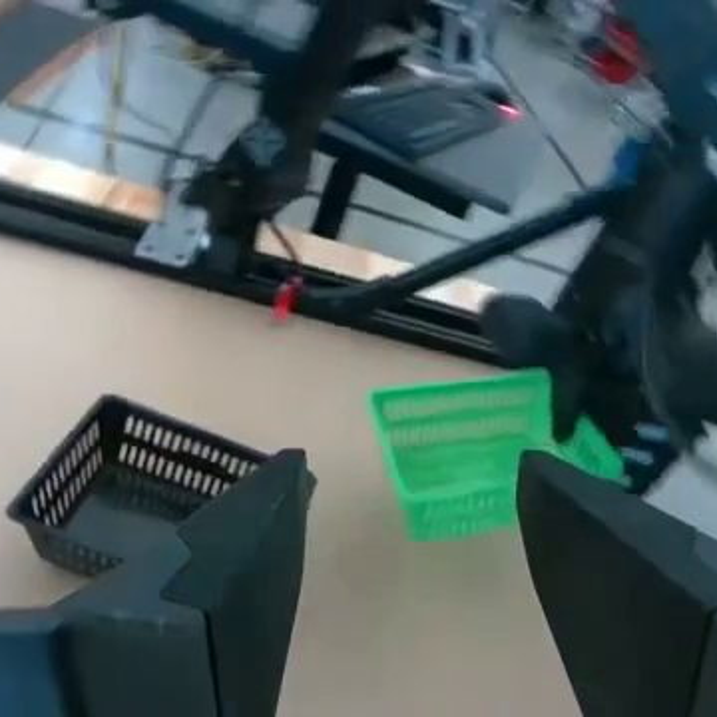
- Work out how far the gripper fingertips are from the green basket at (x=459, y=429). [millimeters] Roughly is fine.
= 350
- Work out how far the black basket at (x=136, y=469) is from the camera's viewpoint. [millimeters] Roughly is fine.
= 458
- What left-right shift would put the TCP in line with the black basket at (x=136, y=469)? [millimeters] Roughly is fine. Positive means right.
= -168
